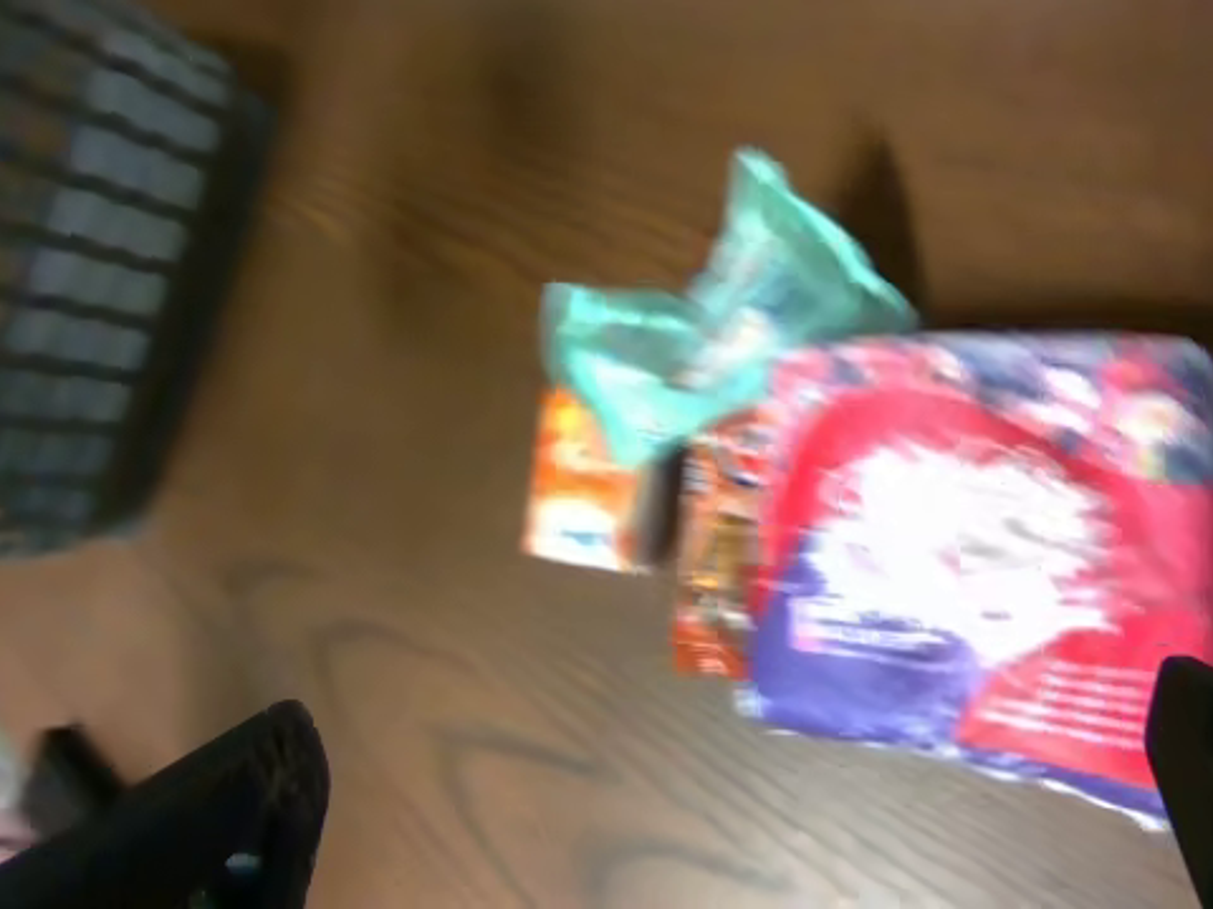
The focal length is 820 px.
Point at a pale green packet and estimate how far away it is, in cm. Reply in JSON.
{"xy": [663, 357], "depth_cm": 29.0}
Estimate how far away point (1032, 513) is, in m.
0.210
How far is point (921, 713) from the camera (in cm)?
22.3
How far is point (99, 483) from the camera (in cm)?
52.4
